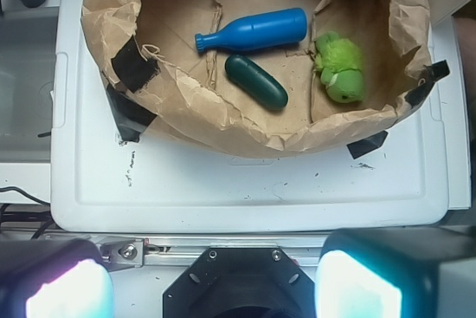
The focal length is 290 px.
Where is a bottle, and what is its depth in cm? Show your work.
Pixel: (283, 26)
Edges: (195, 43), (306, 23)
Apparent size = √((306 - 195)² + (43 - 23)²) = 113 px
Actual size ≈ 10.9 cm
Depth = focal length × actual size / apparent size = 290 × 10.9 / 113 = 28.0 cm
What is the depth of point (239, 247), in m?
0.28
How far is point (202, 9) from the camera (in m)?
0.30
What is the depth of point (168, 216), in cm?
28.4
